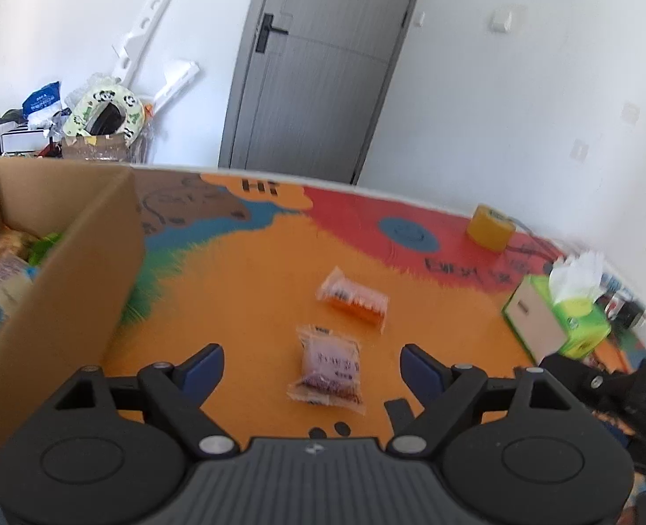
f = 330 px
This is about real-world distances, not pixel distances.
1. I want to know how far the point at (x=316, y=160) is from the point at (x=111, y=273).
Roughly 190.0cm
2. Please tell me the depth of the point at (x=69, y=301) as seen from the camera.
Roughly 12.2cm
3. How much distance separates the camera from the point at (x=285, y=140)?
Roughly 183.0cm
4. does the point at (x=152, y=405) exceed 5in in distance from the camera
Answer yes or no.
No
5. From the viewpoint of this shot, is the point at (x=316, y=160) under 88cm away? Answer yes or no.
No
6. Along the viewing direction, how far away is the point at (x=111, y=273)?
Roughly 16.9cm
